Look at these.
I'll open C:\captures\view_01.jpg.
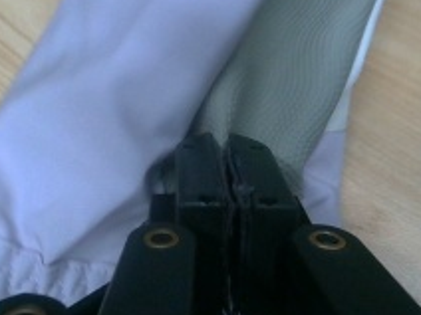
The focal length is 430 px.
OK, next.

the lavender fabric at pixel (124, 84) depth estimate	3in
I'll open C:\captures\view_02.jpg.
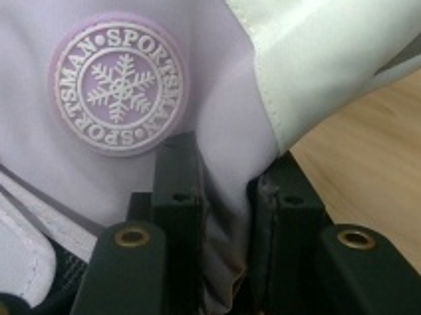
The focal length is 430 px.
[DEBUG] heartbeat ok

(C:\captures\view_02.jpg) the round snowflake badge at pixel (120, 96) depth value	3in
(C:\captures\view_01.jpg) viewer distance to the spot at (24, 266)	4in
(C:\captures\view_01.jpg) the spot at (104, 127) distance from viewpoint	3in
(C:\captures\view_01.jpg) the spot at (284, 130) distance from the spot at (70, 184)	2in
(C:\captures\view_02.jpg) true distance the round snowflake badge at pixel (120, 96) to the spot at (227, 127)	1in
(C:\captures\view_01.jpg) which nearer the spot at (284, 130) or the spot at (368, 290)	The spot at (368, 290)
